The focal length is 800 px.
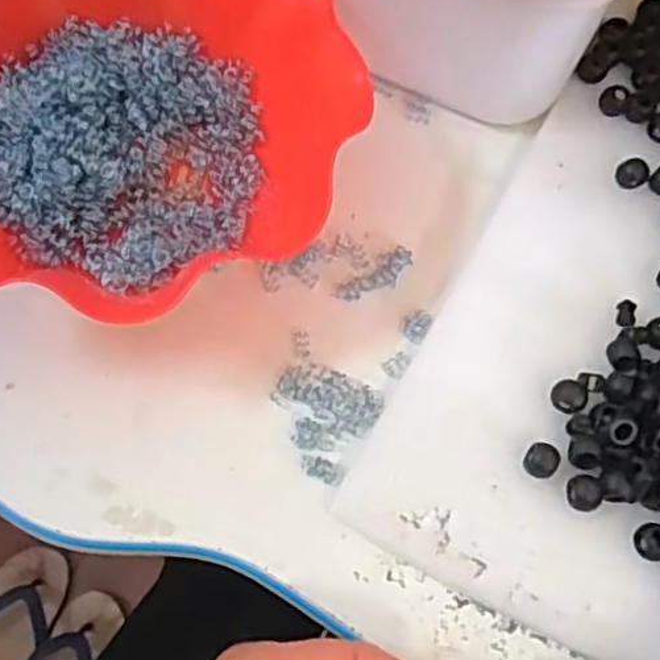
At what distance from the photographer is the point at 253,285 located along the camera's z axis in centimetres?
40.0

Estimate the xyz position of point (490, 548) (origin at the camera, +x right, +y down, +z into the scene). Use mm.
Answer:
(69, 95, 345)

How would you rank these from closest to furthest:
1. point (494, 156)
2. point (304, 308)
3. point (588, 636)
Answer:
point (588, 636)
point (304, 308)
point (494, 156)

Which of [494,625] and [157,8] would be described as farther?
[157,8]

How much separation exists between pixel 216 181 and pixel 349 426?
0.147m

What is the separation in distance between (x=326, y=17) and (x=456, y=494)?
23.5 cm

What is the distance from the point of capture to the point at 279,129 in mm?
422

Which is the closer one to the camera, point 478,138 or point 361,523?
point 361,523

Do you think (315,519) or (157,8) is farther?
(157,8)

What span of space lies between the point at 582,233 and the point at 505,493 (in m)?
0.142

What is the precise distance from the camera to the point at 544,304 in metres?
0.395

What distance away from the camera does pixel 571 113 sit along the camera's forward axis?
17.45 inches

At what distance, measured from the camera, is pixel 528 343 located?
0.384 metres

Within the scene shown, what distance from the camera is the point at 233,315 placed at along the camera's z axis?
15.49 inches

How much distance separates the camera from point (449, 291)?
0.400m

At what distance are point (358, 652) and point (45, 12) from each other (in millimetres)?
352

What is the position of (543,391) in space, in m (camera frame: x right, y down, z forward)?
(0.097, 0.029, 0.372)

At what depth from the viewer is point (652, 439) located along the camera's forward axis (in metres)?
0.351

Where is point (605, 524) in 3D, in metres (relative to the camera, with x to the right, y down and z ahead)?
(0.118, 0.084, 0.347)

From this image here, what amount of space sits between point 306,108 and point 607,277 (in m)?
0.171

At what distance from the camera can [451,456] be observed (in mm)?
362

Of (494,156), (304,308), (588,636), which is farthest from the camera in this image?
(494,156)

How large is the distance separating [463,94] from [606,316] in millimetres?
146
